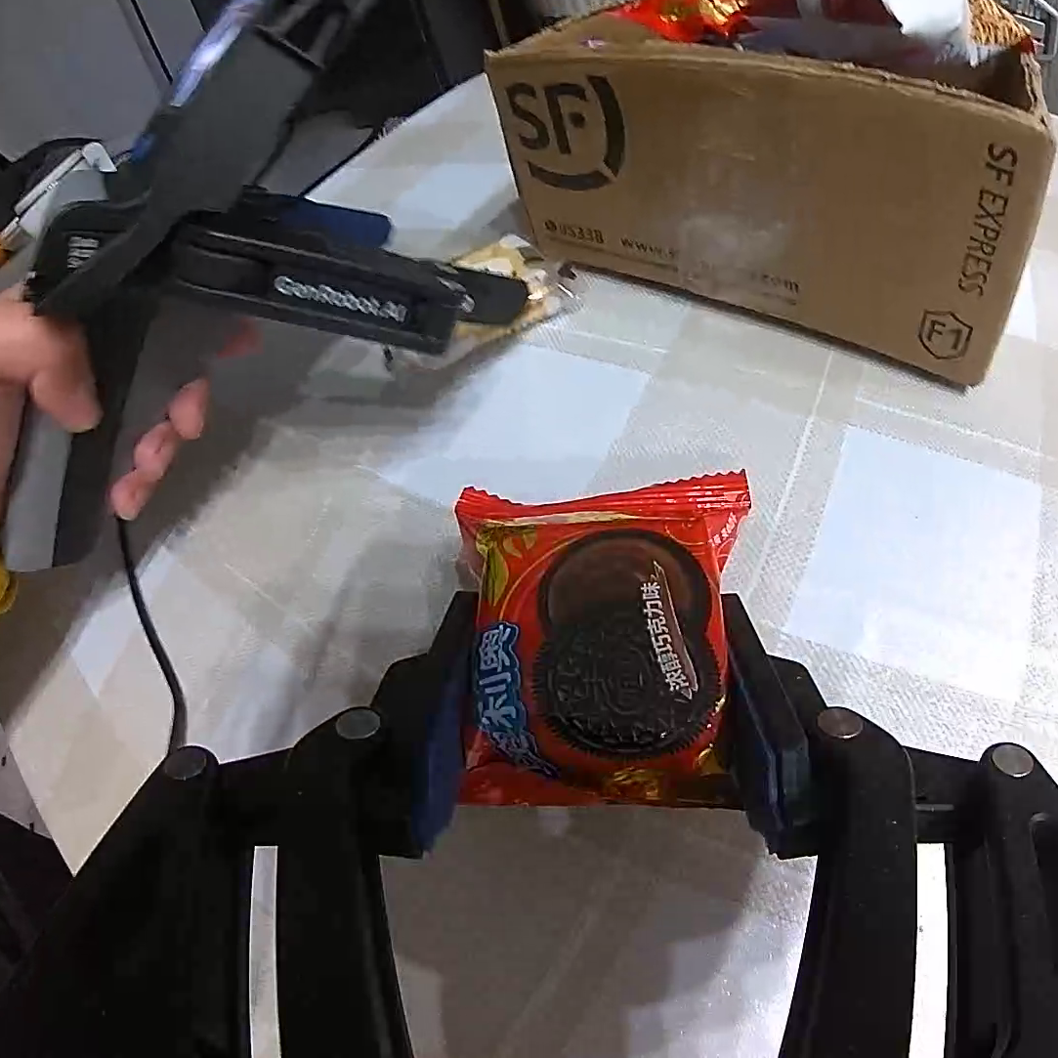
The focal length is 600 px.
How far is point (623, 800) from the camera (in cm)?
8.7
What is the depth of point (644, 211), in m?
0.194
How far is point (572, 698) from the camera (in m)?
0.087
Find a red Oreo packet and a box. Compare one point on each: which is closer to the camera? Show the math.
Red Oreo packet: at (597, 667), depth ≈ 9.0 cm
Box: at (868, 209), depth ≈ 14.4 cm
Comparison: 9.0 < 14.4
Answer: red Oreo packet
